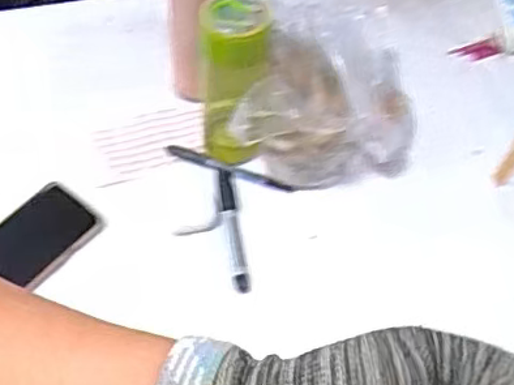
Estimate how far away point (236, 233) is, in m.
0.72
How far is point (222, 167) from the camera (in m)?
0.77
